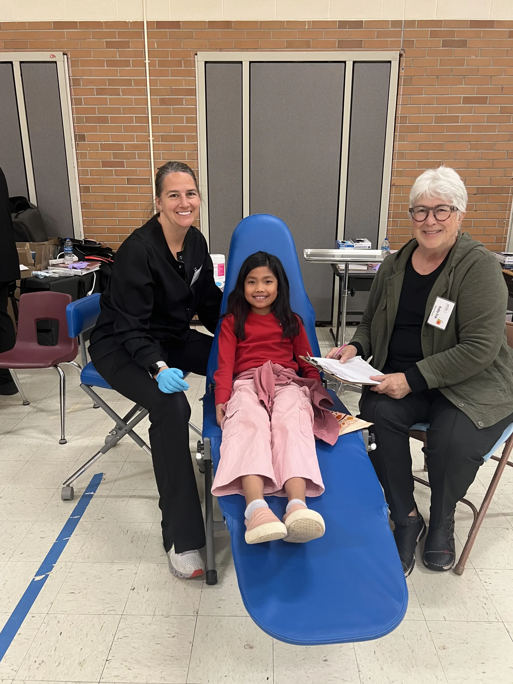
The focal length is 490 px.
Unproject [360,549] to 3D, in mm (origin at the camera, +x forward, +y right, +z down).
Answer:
(1339, 282, 561)

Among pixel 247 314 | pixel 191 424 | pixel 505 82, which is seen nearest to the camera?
pixel 247 314

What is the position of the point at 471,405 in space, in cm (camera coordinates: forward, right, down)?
(167, 73, 21)

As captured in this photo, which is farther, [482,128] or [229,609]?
[482,128]

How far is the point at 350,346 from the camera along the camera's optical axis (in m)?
1.99

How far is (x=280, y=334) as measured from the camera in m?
2.01

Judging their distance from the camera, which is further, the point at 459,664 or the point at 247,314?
the point at 247,314

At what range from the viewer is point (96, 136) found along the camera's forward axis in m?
4.25

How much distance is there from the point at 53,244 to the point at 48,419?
1.92 meters

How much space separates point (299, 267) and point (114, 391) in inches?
75.6

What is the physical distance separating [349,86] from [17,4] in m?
2.77

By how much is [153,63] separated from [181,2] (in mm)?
502

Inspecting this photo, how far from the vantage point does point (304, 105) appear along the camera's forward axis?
4184mm

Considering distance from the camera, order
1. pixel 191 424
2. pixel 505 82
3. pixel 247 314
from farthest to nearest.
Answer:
pixel 505 82 > pixel 191 424 > pixel 247 314

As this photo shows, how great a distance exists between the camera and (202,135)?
424 cm

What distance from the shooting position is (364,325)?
6.89 ft

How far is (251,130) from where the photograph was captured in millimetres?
4256

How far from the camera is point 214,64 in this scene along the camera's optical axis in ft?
13.4

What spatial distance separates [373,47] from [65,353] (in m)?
3.43

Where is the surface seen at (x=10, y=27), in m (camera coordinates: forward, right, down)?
(4.02, -2.01, -2.57)

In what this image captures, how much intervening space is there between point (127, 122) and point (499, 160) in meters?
3.19

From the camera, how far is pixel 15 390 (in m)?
3.22

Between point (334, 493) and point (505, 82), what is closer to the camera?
point (334, 493)
